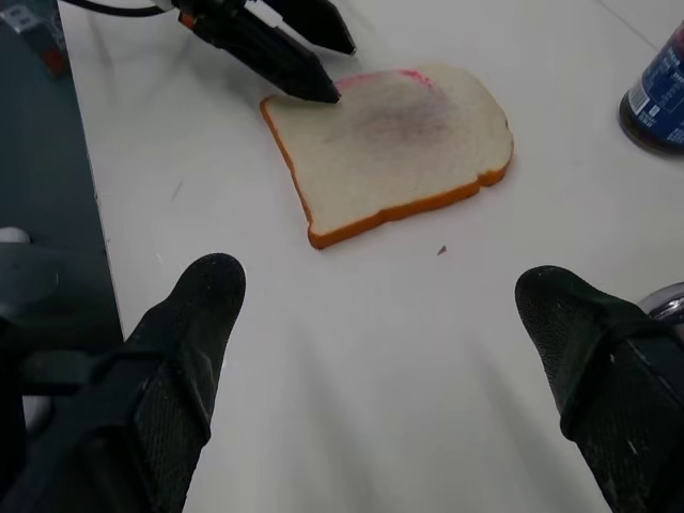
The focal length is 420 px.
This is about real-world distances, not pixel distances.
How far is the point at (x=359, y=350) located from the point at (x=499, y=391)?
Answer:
approximately 6.6 cm
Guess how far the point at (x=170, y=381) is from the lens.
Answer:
approximately 6.6 cm
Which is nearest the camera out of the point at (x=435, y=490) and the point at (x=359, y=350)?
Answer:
the point at (x=435, y=490)
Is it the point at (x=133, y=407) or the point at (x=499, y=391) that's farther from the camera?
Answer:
the point at (x=499, y=391)
